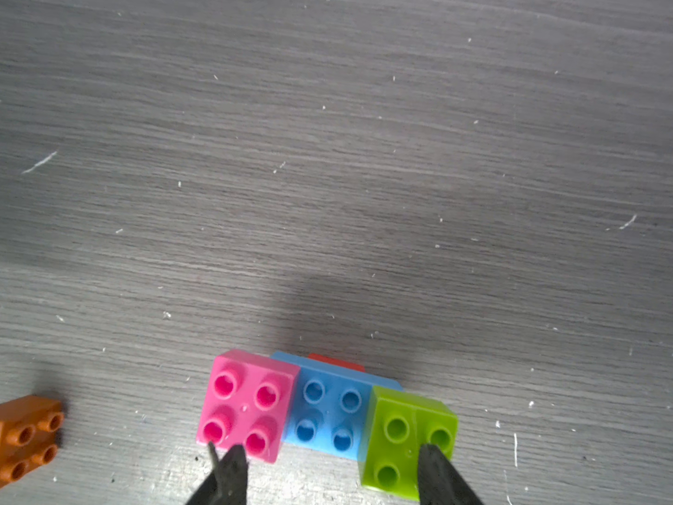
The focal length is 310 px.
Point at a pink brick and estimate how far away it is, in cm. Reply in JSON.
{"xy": [252, 382], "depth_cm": 11.5}
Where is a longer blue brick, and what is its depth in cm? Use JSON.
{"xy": [333, 390], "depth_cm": 12.8}
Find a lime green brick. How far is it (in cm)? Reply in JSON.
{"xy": [407, 421], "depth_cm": 11.0}
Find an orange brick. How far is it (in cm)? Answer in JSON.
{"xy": [8, 435], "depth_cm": 14.7}
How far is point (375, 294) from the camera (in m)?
0.174
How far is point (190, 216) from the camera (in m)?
0.179
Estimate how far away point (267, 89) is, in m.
0.182
